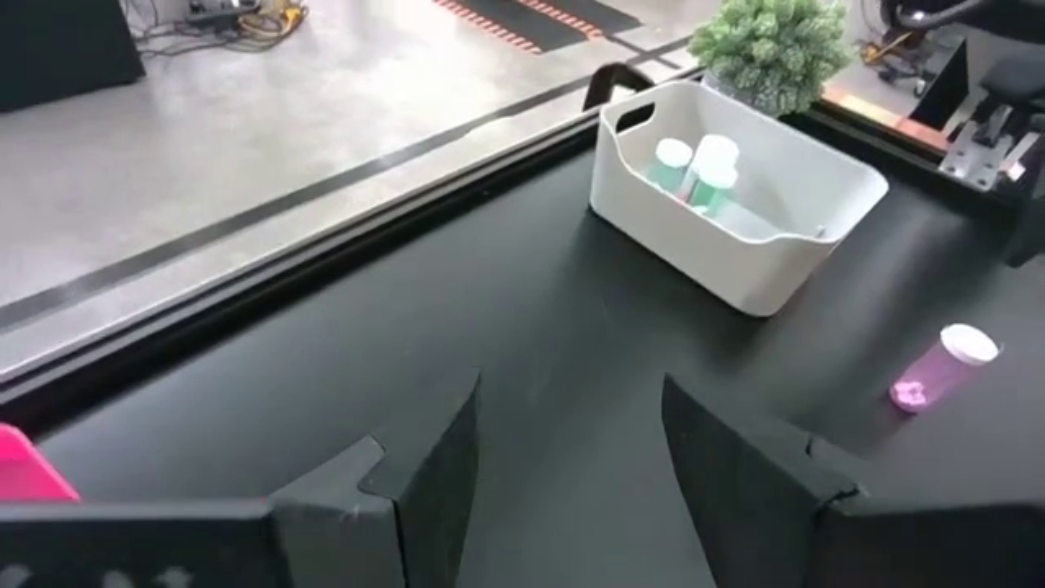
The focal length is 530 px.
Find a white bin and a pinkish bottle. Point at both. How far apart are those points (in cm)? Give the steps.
White bin: pixel (807, 188), depth ~ 43.4 cm
Pinkish bottle: pixel (967, 350), depth ~ 30.6 cm
Offset in the image plane ~ 12.4 cm
Depth offset = 43.4 - 30.6 = 12.8 cm
Total distance = sqrt(offset in the image plane**2 + depth offset**2) = sqrt(12.4**2 + 12.8**2) = 17.8 cm
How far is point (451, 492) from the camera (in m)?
0.081
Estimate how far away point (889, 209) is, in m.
0.516
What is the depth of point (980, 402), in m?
0.358
